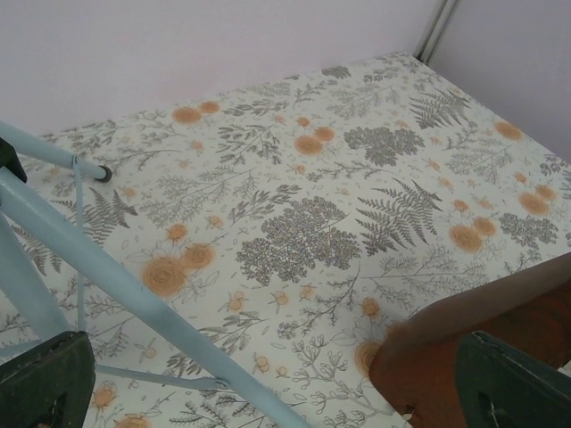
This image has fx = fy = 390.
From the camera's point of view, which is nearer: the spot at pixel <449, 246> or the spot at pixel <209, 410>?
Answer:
the spot at pixel <209, 410>
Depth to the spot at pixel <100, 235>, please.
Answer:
401 millimeters
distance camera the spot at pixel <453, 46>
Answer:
776 millimeters
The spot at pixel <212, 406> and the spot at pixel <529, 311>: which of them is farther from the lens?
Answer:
the spot at pixel <212, 406>
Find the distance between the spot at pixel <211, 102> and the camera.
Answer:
581 millimeters
